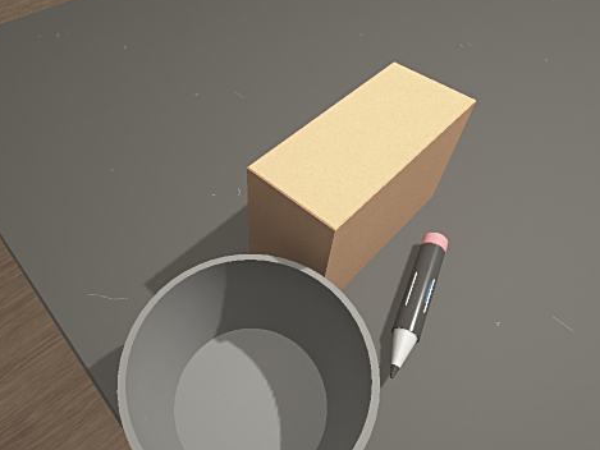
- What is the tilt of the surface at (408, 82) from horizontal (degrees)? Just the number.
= 0
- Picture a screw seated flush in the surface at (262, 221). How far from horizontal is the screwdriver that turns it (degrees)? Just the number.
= 0
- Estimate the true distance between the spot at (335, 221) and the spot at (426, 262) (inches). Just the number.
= 4.4
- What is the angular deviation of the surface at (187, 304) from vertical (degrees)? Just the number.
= 12
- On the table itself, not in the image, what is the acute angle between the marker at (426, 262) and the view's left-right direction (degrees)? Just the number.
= 66
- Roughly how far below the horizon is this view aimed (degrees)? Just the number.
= 53
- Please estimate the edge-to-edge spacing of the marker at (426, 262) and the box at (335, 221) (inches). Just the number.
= 0.7
